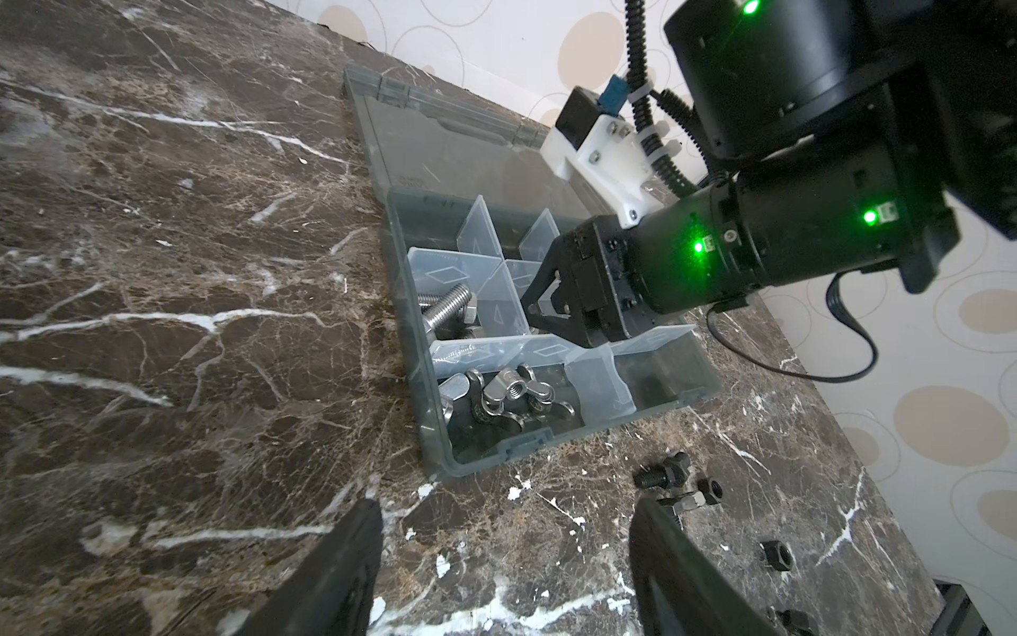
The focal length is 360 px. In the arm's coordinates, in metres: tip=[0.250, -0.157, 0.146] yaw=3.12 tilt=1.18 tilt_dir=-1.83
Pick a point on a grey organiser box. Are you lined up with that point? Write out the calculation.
Grey organiser box: pixel (478, 206)
Where the gripper would land if lowered straight down: (380, 562)
Gap right in the image ~ 0.020 m
Gap up in the image ~ 0.230 m
Image right, in the arm's axes = (cos(yaw), sin(yaw)) = (cos(3.12), sin(3.12)) = (-1.000, 0.022)
Image up, in the arm's axes = (-sin(yaw), cos(yaw)) = (-0.022, -1.000)
Move = gap right * image right + gap up * image up = 0.020 * (-1.000, 0.022) + 0.230 * (-0.022, -1.000) = (-0.025, -0.230) m
Goal = tip + move = (0.250, -0.157) + (-0.025, -0.230) = (0.225, -0.387) m
Length of the move = sqrt((-0.025)**2 + (-0.230)**2) = 0.231 m
Lined up (within 0.02 m)? 0.231 >= 0.02, so no
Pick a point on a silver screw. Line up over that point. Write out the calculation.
Silver screw: pixel (453, 301)
Where the gripper would land if lowered straight down: (380, 562)
Gap right in the image ~ 0.015 m
Gap up in the image ~ 0.150 m
Image right, in the arm's axes = (cos(yaw), sin(yaw)) = (cos(3.12), sin(3.12)) = (-1.000, 0.022)
Image up, in the arm's axes = (-sin(yaw), cos(yaw)) = (-0.022, -1.000)
Move = gap right * image right + gap up * image up = 0.015 * (-1.000, 0.022) + 0.150 * (-0.022, -1.000) = (-0.018, -0.150) m
Goal = tip + move = (0.250, -0.157) + (-0.018, -0.150) = (0.232, -0.307) m
Length of the move = sqrt((-0.018)**2 + (-0.150)**2) = 0.151 m
Lined up to begin with (within 0.02 m)? 0.151 >= 0.02, so no
